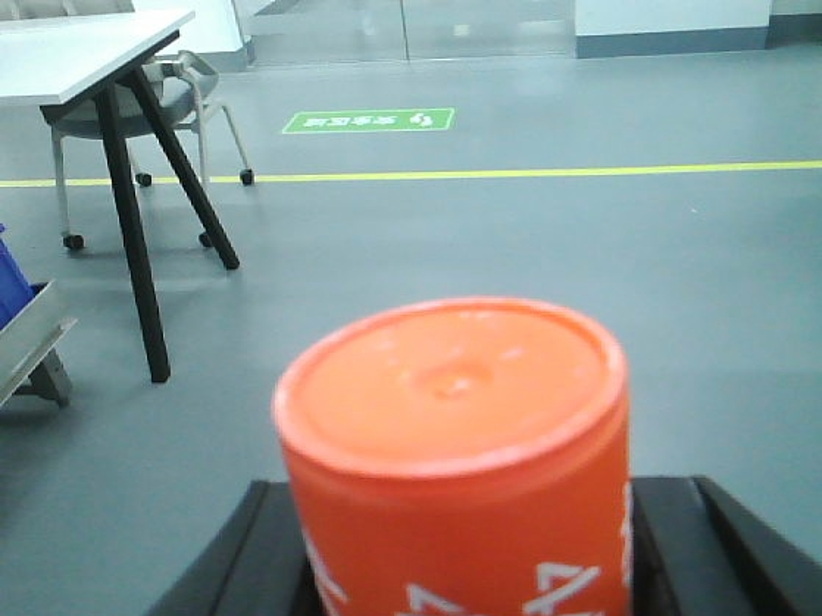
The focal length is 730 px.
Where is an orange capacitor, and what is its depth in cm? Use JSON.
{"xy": [458, 487], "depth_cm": 7.3}
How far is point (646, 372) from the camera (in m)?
1.683
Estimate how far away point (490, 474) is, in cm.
7.4
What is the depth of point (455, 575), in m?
0.077
